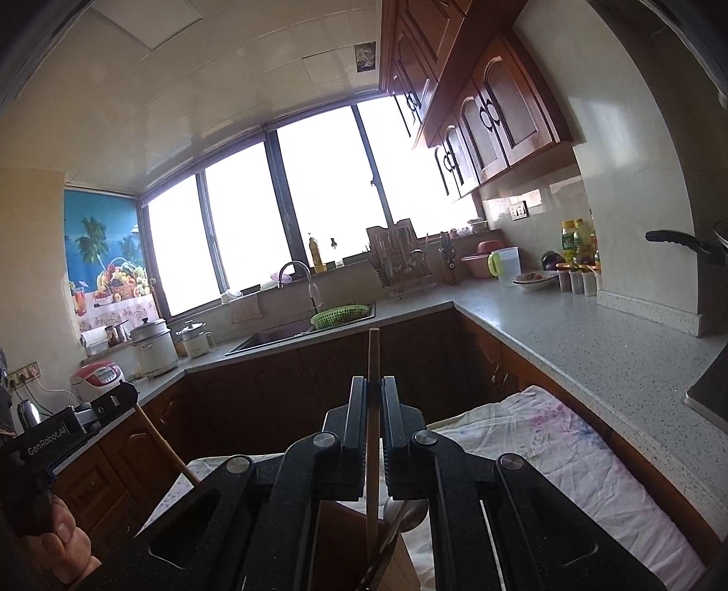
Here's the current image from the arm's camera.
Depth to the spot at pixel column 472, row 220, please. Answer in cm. About 157 centimeters.
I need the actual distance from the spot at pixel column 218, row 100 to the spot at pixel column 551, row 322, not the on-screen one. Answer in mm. They're about 1856 millimeters apart.
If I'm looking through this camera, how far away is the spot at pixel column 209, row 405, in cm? It's about 123 centimeters away.
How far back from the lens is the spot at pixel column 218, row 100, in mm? The spot at pixel column 218, row 100 sits about 1077 millimeters away.
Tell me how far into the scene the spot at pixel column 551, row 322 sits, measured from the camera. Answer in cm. Its depth is about 57 centimeters.
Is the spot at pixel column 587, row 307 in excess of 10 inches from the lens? yes
